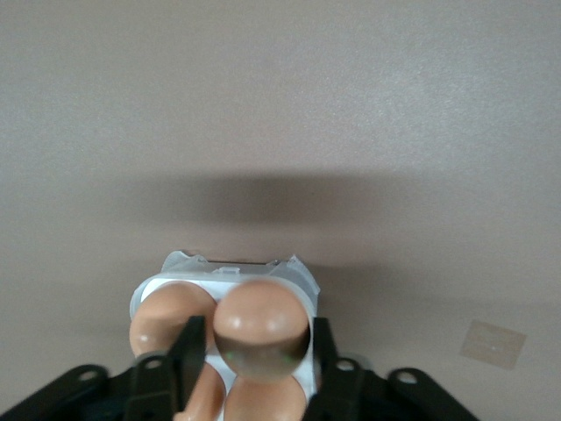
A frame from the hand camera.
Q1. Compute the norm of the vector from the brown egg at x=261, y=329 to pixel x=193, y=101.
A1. 5.2 inches.

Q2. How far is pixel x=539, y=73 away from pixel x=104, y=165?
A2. 9.5 inches.

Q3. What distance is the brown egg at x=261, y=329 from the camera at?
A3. 5.4 inches.

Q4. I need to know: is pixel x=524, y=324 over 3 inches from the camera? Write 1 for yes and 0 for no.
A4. 1

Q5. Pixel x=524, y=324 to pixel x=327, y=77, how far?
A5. 6.7 inches.

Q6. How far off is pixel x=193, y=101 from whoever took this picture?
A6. 7.6 inches.

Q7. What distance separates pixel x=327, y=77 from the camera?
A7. 7.0 inches.

